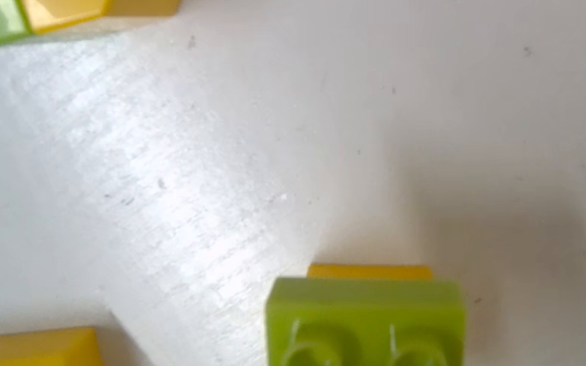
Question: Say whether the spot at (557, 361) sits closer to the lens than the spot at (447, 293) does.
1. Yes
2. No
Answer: 2.

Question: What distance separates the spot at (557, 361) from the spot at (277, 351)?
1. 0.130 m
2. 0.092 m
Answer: 2.

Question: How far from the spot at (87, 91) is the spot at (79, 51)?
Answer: 0.009 m

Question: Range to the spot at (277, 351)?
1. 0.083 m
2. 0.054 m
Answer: 1.

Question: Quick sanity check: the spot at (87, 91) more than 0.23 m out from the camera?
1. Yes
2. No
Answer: 2.

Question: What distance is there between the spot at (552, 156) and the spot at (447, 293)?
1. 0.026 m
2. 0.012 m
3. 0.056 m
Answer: 3.

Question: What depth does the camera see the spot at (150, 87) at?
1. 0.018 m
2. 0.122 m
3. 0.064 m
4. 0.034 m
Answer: 2.

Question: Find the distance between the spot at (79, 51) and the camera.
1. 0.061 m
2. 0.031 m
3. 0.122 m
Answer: 3.

